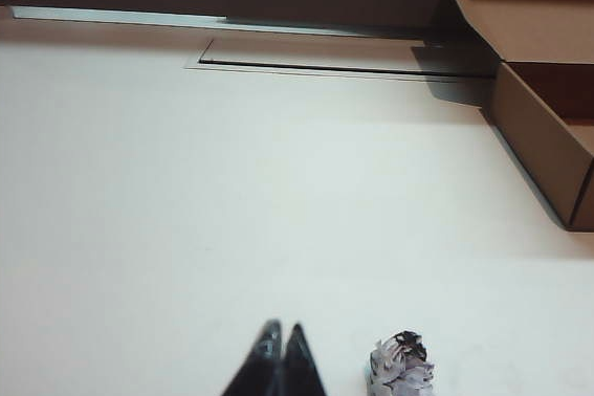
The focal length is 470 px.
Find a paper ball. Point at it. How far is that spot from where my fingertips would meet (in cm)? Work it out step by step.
Where the fingertips would meet: pixel (285, 341), depth ≈ 9.5 cm
Paper ball: pixel (401, 372), depth ≈ 23.2 cm
Forward = object depth − fingertip depth = 23.2 − 9.5 = 13.7 cm
Right of the fingertips ≈ 4.3 cm
Down from the fingertips ≈ 6.9 cm
Straight-line distance = √(forward² + right² + down²) = √(13.7² + 4.3² + 6.9²) = 15.9 cm
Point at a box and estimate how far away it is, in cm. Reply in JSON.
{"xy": [574, 99], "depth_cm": 50.1}
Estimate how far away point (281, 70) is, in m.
0.593
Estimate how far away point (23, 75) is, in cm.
54.7
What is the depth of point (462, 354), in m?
0.260
